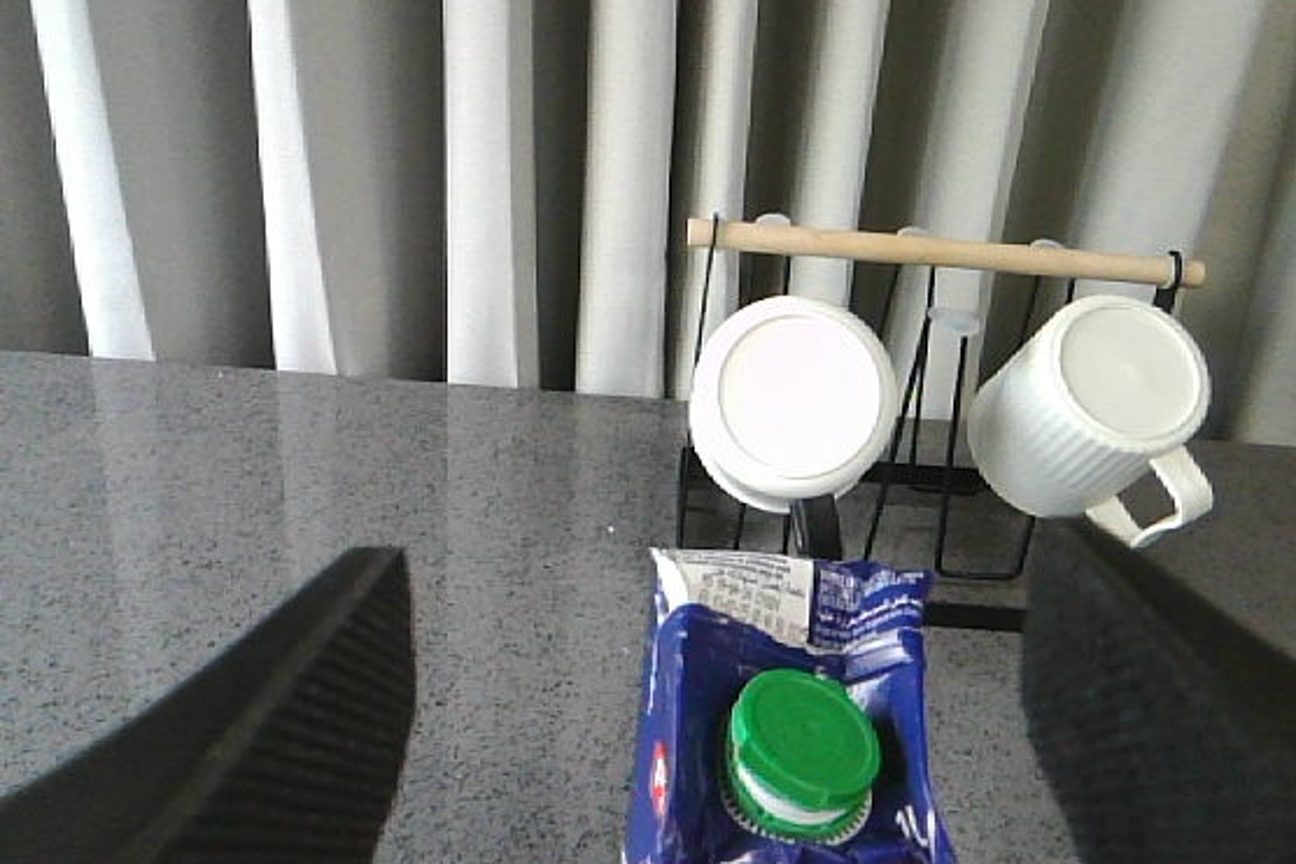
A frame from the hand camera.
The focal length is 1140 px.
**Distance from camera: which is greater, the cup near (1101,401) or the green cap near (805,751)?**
cup

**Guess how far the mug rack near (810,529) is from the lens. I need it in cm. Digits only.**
48.9

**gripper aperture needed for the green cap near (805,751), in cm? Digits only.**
2.9

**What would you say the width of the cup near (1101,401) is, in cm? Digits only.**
10.1

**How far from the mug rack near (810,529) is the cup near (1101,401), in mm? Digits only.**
135

